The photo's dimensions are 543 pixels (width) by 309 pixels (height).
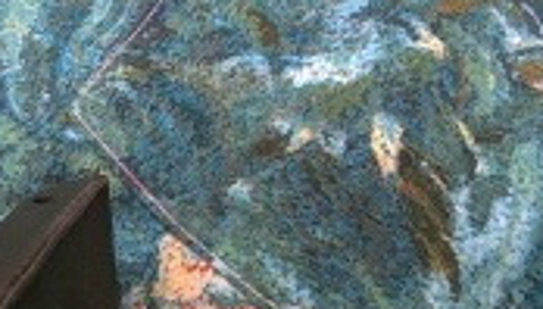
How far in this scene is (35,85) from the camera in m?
0.149

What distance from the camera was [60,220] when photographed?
0.264 ft

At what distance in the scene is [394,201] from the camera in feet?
0.427

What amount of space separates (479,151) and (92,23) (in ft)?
0.296

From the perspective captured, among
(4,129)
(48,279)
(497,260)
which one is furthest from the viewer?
(4,129)

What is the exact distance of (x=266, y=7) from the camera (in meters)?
0.160

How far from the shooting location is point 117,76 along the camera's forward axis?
149 mm

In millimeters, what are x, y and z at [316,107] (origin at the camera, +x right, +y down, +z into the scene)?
(10, -10, 142)

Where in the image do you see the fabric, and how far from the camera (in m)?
(335, 110), 0.141 m

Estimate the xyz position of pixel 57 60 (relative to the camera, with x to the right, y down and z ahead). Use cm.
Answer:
(-4.7, -2.1, 15.2)

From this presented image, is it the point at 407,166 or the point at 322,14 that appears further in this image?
the point at 322,14

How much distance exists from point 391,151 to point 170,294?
5.1cm

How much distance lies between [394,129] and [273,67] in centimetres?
3.0

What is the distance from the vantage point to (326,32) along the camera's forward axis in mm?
155

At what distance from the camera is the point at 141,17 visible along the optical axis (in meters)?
0.157

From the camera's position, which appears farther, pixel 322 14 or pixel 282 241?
pixel 322 14

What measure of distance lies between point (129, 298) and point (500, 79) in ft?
0.291

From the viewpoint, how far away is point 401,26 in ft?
0.506
